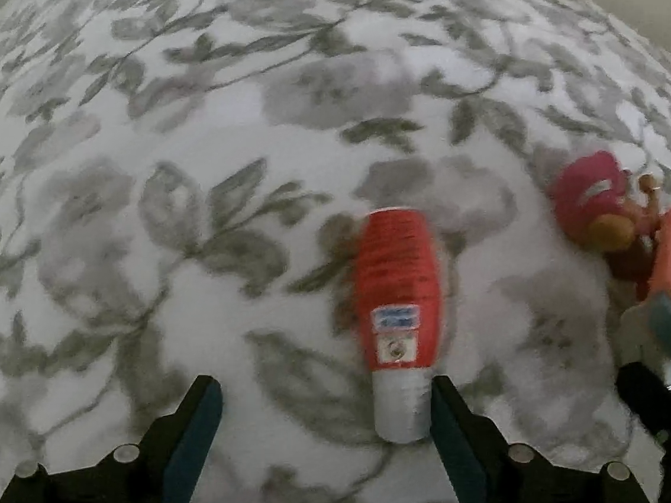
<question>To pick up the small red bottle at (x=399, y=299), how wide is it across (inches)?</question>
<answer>1.0 in</answer>
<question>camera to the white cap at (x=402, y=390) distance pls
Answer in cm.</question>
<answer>10.9 cm</answer>
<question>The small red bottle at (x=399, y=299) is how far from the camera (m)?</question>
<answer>0.110 m</answer>
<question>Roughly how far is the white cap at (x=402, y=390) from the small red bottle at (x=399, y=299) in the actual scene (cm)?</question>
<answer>2.8 cm</answer>
